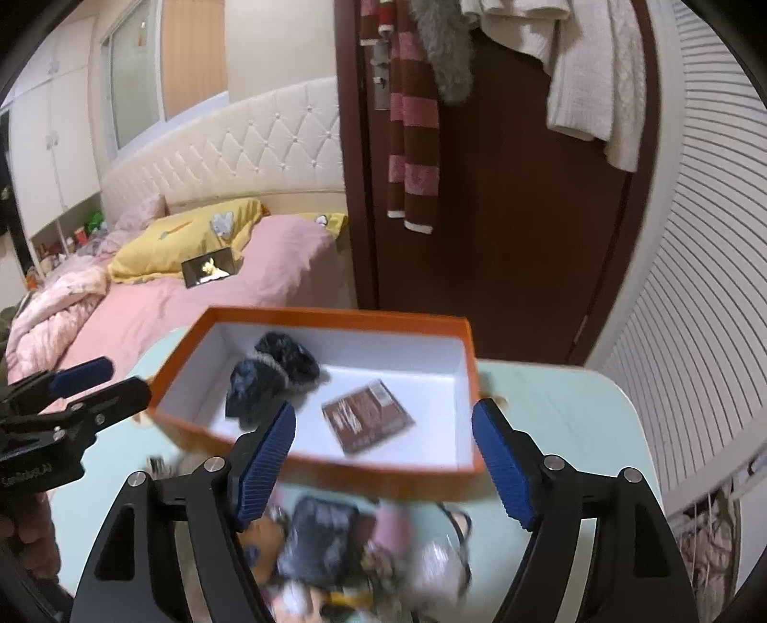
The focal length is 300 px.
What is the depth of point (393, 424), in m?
0.23
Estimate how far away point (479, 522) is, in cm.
16.0
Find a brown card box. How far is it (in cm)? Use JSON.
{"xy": [366, 429], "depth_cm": 22.5}
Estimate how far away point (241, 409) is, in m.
0.22
